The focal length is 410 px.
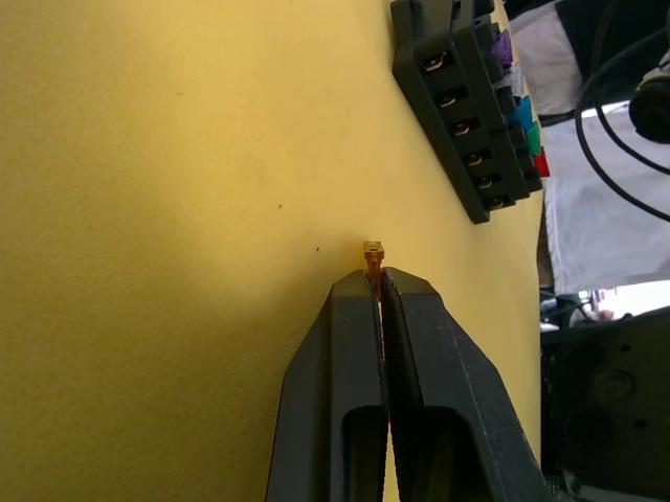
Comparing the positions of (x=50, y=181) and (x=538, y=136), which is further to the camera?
(x=538, y=136)

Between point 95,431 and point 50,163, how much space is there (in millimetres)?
38

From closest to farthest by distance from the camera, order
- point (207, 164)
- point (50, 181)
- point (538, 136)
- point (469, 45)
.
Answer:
1. point (50, 181)
2. point (207, 164)
3. point (469, 45)
4. point (538, 136)

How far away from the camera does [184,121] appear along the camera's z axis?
0.07m

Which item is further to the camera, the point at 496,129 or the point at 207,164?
the point at 496,129

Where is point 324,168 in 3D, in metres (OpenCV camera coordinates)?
(-0.003, -0.020, 0.106)

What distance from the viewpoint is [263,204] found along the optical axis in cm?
8.7

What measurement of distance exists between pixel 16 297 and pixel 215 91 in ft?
0.17

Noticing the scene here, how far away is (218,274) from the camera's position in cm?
7.5

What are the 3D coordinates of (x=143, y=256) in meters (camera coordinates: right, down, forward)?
(-0.030, 0.001, 0.065)

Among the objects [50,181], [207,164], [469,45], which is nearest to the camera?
[50,181]

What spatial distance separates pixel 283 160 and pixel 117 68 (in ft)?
0.12

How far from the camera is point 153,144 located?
70 millimetres

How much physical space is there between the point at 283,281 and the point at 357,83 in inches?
2.95

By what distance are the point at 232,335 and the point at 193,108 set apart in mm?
43

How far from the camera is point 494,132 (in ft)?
0.57

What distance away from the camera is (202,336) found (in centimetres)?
7.0

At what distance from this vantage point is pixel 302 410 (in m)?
0.06

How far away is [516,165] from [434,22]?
0.07 meters

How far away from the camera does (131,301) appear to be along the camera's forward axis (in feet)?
0.21

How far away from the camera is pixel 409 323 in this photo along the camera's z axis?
0.235 ft

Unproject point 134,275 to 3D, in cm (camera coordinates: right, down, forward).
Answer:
(-3.1, 0.4, 6.4)

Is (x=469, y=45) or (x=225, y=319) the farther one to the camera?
(x=469, y=45)
